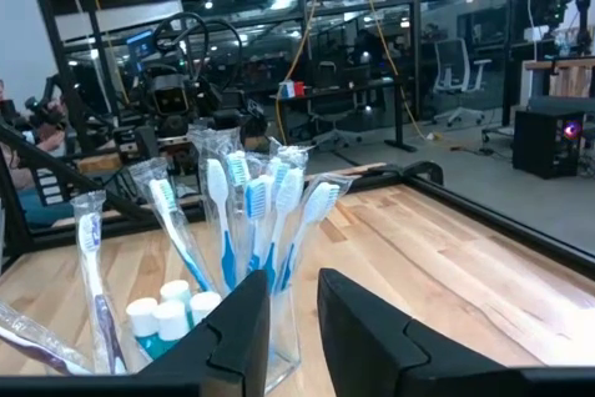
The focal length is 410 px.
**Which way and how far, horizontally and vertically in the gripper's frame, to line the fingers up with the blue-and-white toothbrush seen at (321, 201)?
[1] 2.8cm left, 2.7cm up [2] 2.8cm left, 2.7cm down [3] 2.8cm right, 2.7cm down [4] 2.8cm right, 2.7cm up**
3

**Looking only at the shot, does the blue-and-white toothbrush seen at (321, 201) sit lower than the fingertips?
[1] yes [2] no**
2

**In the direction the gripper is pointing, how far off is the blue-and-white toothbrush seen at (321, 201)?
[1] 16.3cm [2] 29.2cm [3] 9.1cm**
1

